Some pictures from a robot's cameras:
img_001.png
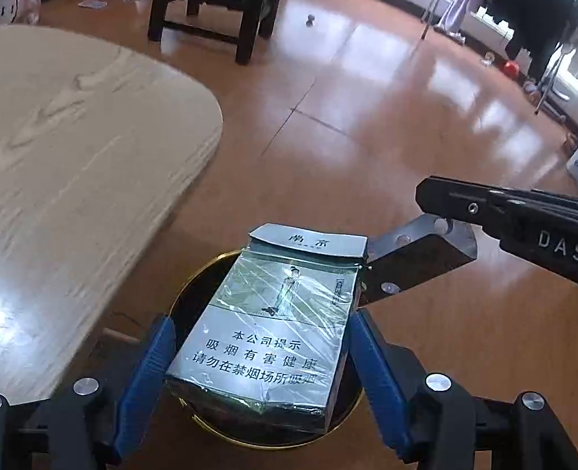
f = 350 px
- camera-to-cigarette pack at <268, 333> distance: 11.4 cm
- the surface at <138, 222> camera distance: 19.6 cm
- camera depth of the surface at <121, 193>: 20.4 cm
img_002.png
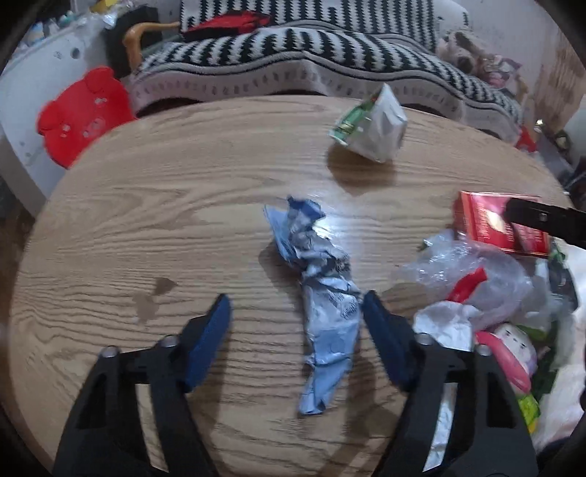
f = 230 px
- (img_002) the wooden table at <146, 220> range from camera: 16.9 cm
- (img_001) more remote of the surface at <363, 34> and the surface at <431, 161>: the surface at <363, 34>
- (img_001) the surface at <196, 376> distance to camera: 10.1 cm
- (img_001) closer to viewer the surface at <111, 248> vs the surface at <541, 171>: the surface at <111, 248>
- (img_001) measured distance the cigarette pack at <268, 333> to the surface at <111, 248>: 12.0 cm
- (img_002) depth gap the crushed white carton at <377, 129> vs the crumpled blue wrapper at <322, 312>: 4.4 cm
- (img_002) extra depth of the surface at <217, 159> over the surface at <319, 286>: 8.7 cm
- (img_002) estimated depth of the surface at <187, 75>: 49.2 cm
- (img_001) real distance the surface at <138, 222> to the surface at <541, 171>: 205.0 cm
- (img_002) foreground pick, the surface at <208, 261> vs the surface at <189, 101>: the surface at <208, 261>
